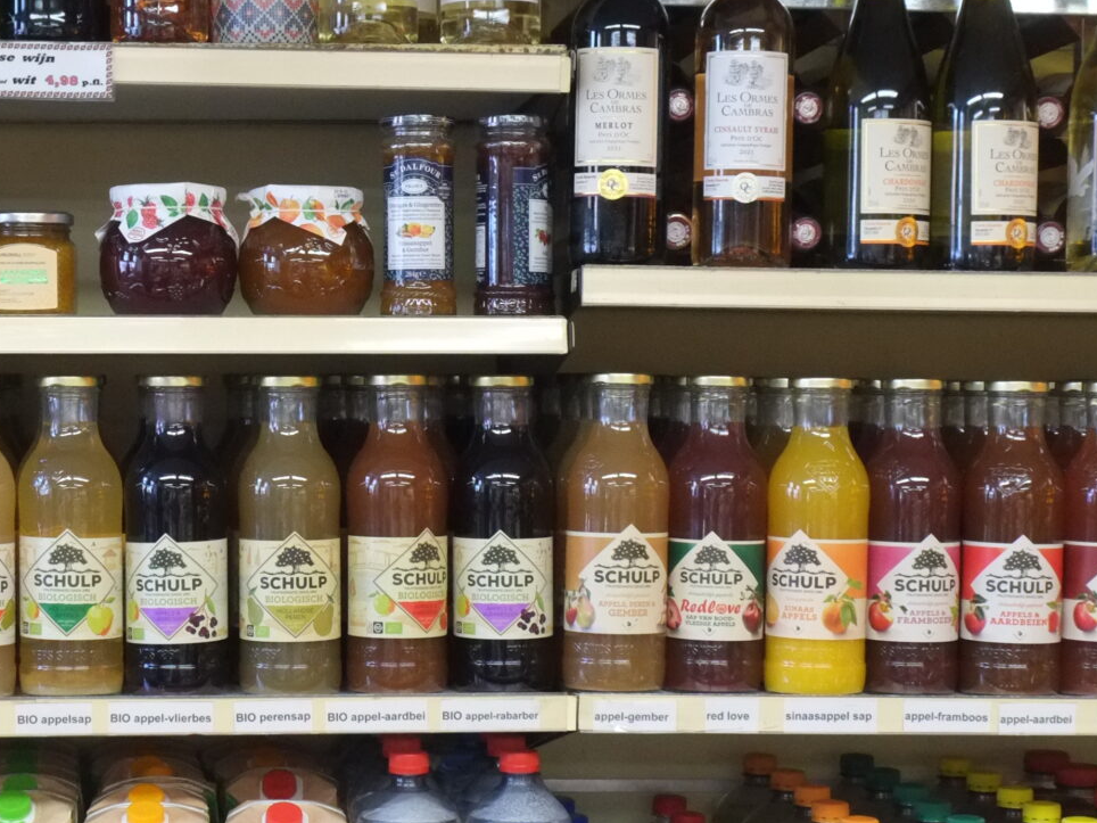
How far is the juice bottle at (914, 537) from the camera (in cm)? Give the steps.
Edge pixels: (918, 379), (910, 694)
Physical size ≈ 24.1 cm
Apparent size = √((918 - 910)² + (694 - 379)²) = 315 px
Focal length ≈ 2670 px
Distance = focal length × physical size / apparent size = 2670 × 24.1 / 315 = 204.3 cm
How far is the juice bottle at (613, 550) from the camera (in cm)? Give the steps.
Edge pixels: (613, 372), (613, 691)
Physical size ≈ 25.3 cm
Apparent size = 691 - 372 = 319 px
Distance = focal length × physical size / apparent size = 2670 × 25.3 / 319 = 211.8 cm
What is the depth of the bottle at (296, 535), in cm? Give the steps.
Edge pixels: (290, 376), (288, 695)
Physical size ≈ 24.8 cm
Apparent size = √((290 - 288)² + (695 - 376)²) = 319 px
Distance = focal length × physical size / apparent size = 2670 × 24.8 / 319 = 207.6 cm
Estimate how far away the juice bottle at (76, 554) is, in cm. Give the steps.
Edge pixels: (70, 375), (70, 695)
Physical size ≈ 24.0 cm
Apparent size = 695 - 375 = 320 px
Distance = focal length × physical size / apparent size = 2670 × 24.0 / 320 = 200.2 cm
